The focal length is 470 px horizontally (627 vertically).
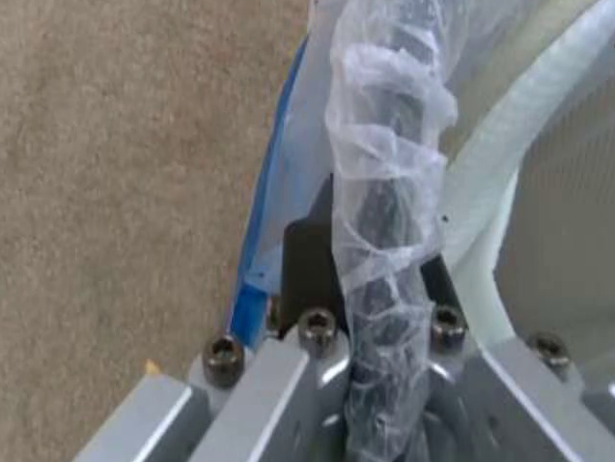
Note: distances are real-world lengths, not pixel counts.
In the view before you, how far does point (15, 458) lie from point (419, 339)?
268 millimetres

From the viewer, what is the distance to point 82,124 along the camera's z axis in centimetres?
30.6

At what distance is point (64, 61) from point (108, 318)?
0.432ft

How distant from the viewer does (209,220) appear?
32.0 cm

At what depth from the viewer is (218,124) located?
13.03 inches

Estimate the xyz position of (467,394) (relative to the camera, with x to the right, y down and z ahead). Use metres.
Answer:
(0.032, 0.025, 0.094)

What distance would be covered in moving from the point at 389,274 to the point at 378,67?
0.111 ft

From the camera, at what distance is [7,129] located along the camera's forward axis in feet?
0.96

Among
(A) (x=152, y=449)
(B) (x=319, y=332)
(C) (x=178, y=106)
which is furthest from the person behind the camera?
(C) (x=178, y=106)

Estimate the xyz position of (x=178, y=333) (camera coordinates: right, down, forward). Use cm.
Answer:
(-8.3, 5.0, 30.5)

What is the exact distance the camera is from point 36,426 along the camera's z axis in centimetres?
27.6

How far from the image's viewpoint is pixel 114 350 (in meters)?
0.29

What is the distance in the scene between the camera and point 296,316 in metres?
0.11

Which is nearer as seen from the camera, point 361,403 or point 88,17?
point 361,403

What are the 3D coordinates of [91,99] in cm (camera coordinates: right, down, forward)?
(-14.3, -6.6, 31.0)

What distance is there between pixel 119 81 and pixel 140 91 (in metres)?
0.01

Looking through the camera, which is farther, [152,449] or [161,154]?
[161,154]

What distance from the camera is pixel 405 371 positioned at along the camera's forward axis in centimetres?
10.1

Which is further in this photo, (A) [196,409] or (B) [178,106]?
(B) [178,106]

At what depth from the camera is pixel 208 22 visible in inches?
13.36

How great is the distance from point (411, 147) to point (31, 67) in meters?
0.29

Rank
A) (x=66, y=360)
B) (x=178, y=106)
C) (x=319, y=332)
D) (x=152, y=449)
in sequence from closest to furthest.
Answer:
1. (x=152, y=449)
2. (x=319, y=332)
3. (x=66, y=360)
4. (x=178, y=106)
